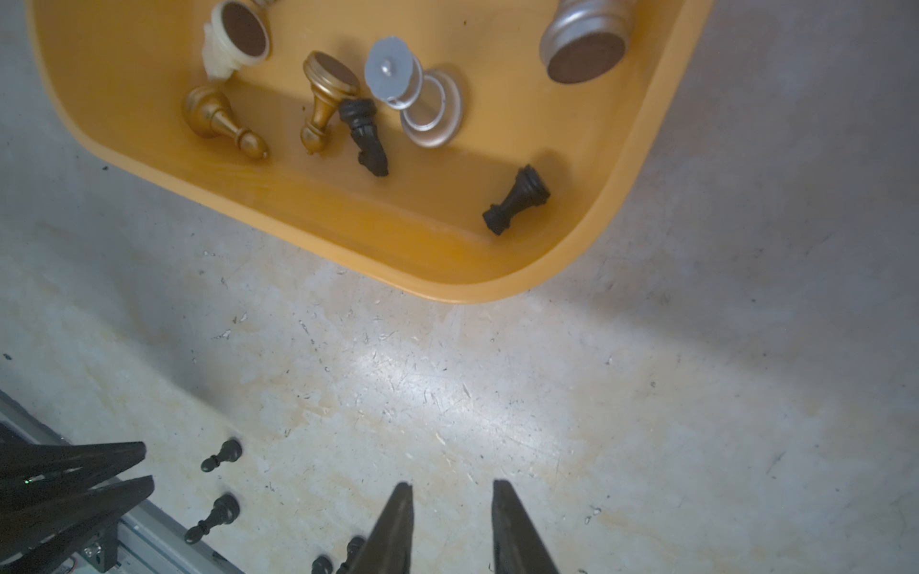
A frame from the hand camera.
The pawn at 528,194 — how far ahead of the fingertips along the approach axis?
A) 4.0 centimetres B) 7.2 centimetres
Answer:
B) 7.2 centimetres
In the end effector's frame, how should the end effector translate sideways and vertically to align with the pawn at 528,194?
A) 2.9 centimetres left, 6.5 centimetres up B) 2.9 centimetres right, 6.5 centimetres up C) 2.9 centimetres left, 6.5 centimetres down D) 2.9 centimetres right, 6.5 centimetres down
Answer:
B) 2.9 centimetres right, 6.5 centimetres up
